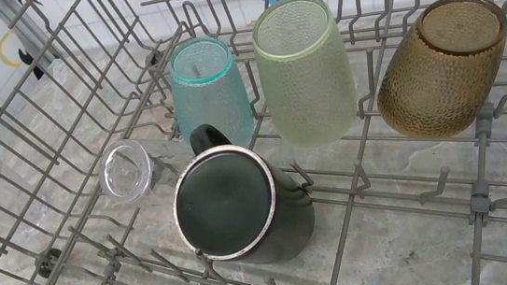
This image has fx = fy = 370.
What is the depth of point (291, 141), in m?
0.337
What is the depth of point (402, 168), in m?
0.337
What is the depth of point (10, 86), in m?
0.776
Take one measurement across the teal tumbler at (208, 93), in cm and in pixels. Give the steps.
Real size ≈ 6.6 cm
Endpoints: (173, 100), (245, 87)
Apparent size = sqrt((245 - 173)^2 + (100 - 87)^2) = 73 px
